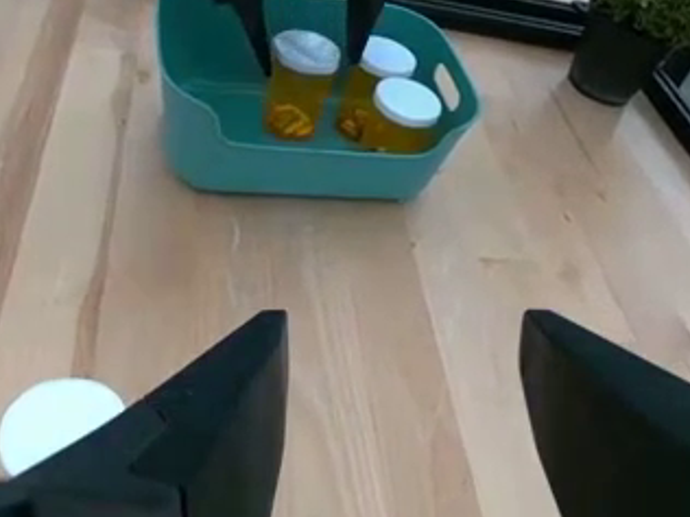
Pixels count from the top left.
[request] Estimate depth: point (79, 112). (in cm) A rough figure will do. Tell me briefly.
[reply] Looking through the camera, point (79, 112) is about 46 cm away.
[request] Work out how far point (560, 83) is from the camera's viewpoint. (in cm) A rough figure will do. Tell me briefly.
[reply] The z-distance from the camera to point (560, 83) is 67 cm.
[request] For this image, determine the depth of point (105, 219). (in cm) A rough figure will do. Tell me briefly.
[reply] From the viewpoint of this photo, point (105, 219) is 41 cm away.
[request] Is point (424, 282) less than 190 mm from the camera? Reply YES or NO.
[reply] NO.
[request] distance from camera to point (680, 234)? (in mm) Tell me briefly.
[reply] The camera is separated from point (680, 234) by 548 mm.
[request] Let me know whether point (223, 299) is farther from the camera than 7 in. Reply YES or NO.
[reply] YES.
